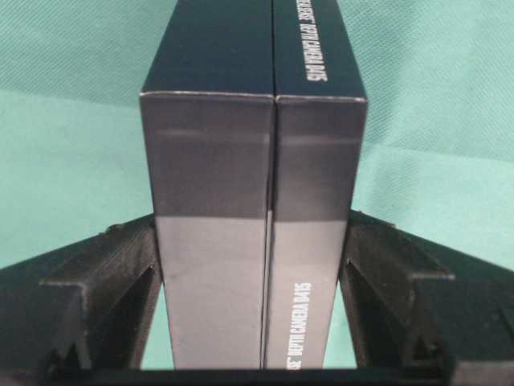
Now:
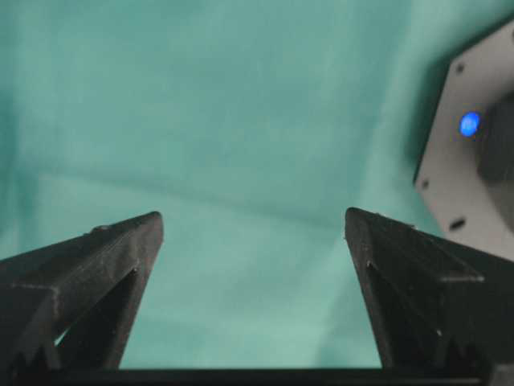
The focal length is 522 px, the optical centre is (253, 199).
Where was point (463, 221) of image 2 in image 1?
out of view
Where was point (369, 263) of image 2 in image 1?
on the gripper
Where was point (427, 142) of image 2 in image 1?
out of view
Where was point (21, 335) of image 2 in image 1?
on the gripper
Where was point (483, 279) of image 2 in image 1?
on the gripper
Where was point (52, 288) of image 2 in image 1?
on the gripper
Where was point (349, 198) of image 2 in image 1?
out of view
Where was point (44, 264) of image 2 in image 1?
on the gripper
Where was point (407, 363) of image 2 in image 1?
on the gripper
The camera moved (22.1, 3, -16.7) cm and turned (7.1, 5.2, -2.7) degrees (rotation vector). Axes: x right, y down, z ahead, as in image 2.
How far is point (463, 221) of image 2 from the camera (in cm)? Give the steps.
Match in image 1: out of view, so can't triangulate
Estimated depth ≈ 37.3 cm
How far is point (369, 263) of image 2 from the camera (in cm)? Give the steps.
Match in image 1: it moves with the camera, so can't triangulate
Estimated depth ≈ 13.9 cm
